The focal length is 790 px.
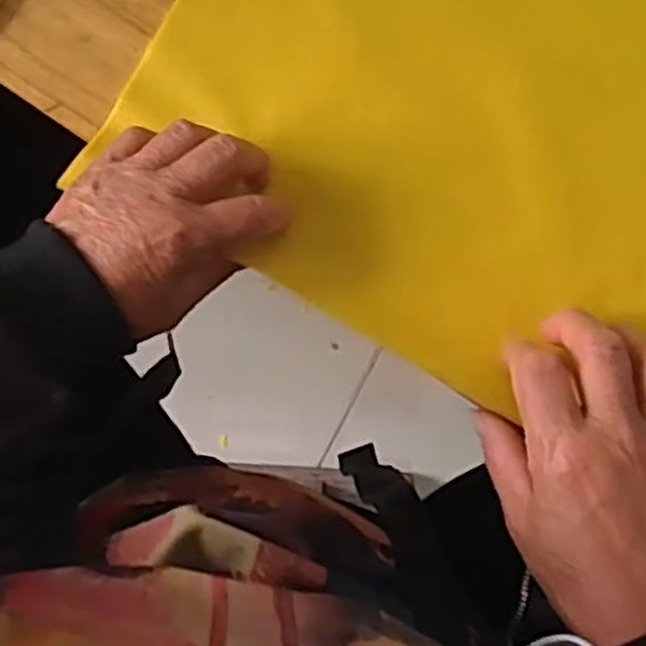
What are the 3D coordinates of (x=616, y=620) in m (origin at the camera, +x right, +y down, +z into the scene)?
(0.112, 0.110, 0.325)

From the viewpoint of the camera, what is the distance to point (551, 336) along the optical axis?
14.68 inches

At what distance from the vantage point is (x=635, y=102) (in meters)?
0.394

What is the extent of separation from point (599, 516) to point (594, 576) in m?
0.023

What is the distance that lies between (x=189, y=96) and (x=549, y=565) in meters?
0.273

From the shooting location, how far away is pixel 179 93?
0.394 meters

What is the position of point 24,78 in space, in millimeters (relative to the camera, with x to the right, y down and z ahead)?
(-159, -131, 399)

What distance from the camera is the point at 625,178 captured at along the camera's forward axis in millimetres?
393

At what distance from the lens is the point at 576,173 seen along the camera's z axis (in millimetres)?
392

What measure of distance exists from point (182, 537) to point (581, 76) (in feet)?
0.948

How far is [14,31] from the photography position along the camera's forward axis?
15.71 inches

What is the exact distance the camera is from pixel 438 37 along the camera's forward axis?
0.393 metres

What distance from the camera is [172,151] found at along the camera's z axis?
0.347 meters

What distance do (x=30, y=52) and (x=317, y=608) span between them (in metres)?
0.305

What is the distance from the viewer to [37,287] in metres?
0.321

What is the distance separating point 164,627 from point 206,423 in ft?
1.827

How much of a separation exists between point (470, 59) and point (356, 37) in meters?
0.060

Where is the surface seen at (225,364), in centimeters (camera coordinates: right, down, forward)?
(-10.3, 3.6, 83.0)
